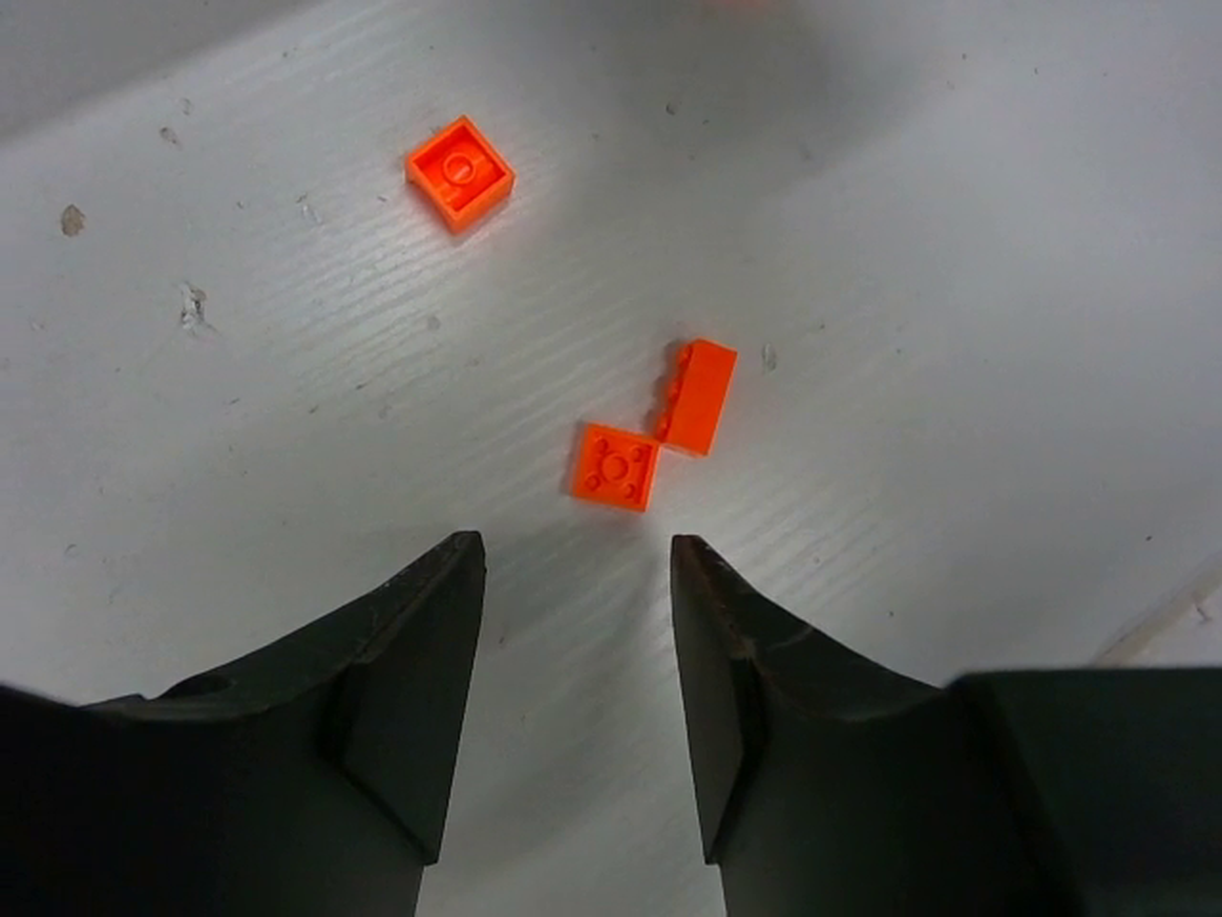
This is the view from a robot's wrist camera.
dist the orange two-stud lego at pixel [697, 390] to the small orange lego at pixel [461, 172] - 6.6 cm.
